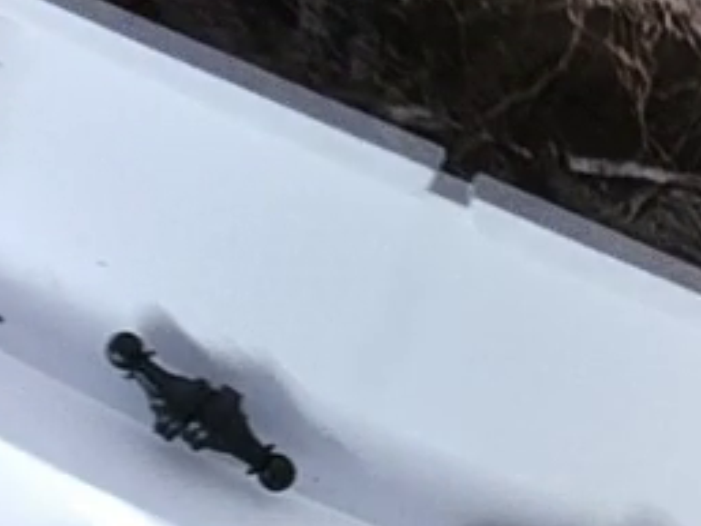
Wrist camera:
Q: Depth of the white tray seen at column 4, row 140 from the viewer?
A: 19.8 cm.
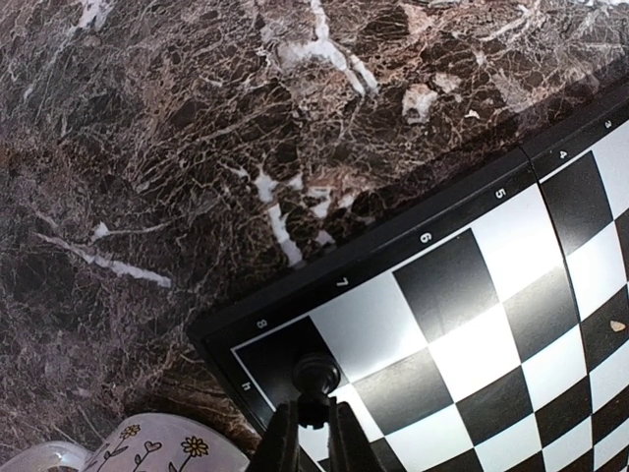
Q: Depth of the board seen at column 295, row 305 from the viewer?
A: 11.4 cm.
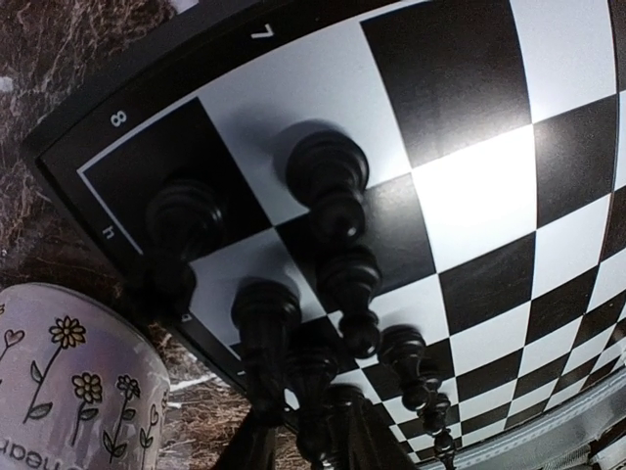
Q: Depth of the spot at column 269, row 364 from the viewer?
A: 6.6 cm.
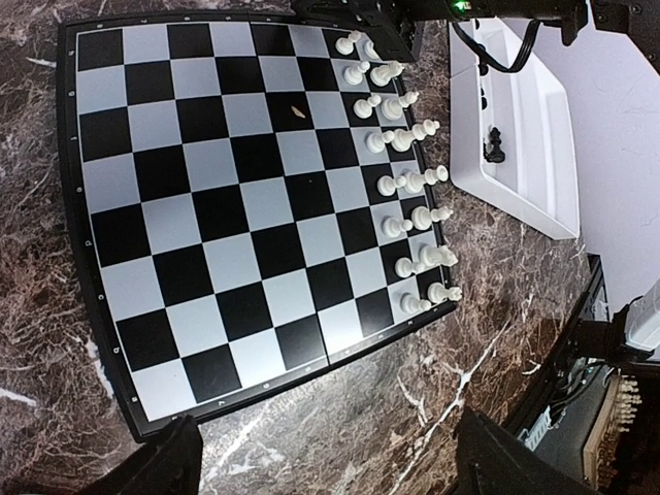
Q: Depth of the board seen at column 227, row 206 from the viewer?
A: 21.4 cm.
